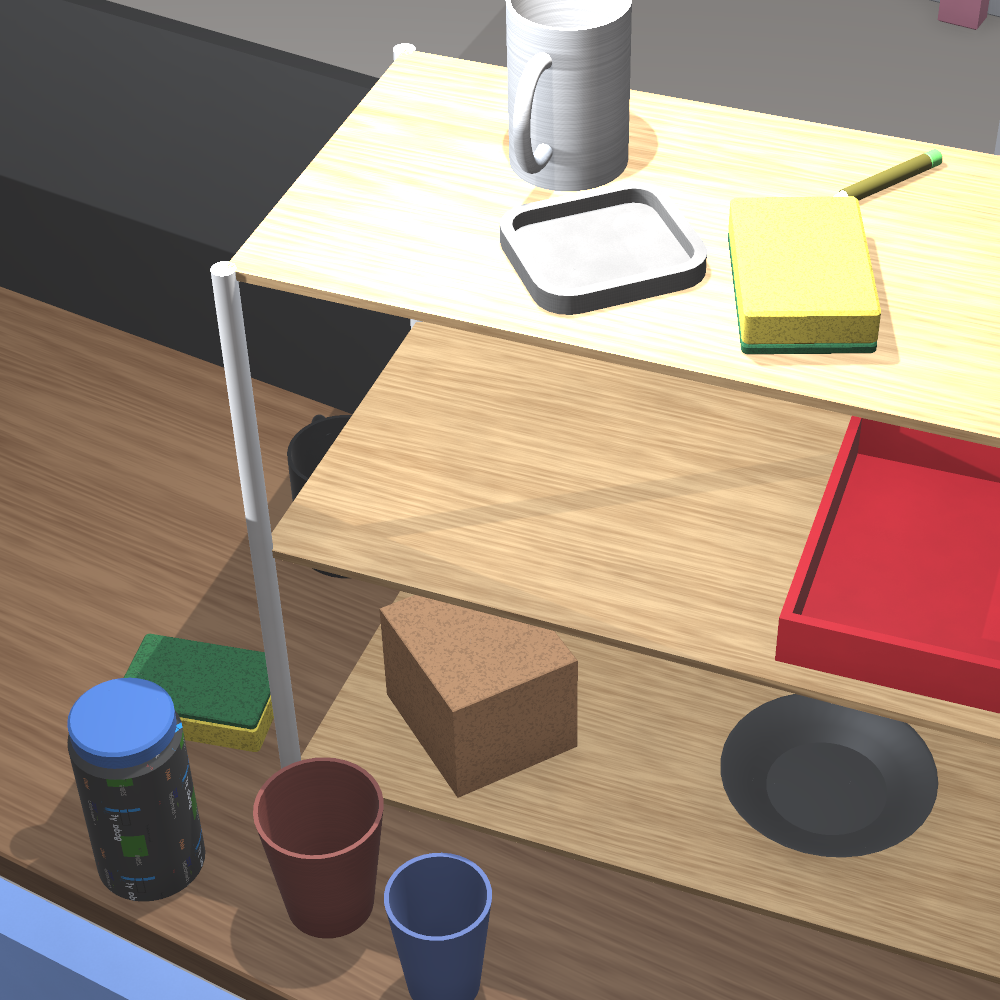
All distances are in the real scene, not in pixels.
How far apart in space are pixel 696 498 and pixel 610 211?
227mm

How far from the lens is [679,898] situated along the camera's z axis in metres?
1.368

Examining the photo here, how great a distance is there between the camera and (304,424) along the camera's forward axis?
1743 millimetres

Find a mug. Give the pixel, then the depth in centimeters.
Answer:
(568, 91), 116.6 centimeters

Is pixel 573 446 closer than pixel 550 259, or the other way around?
pixel 550 259

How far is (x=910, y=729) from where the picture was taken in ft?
4.714

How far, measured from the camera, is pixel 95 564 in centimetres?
162.0

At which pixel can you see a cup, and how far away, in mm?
[440,910], 1312 mm

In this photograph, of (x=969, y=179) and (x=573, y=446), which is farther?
(x=573, y=446)

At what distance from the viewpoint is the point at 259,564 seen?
1.305 metres

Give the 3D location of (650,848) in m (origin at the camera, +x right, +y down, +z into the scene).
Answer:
(0.102, 0.235, 1.391)

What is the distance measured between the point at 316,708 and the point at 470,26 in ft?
8.315

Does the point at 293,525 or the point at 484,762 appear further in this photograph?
the point at 484,762

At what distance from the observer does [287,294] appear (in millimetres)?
2086

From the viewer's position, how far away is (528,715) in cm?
141.0

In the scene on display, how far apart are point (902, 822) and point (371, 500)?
0.418 m

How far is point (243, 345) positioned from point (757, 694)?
50.6 centimetres

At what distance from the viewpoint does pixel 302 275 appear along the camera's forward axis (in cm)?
115.4

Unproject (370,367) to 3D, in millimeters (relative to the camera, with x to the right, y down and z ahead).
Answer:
(-131, -134, 2088)
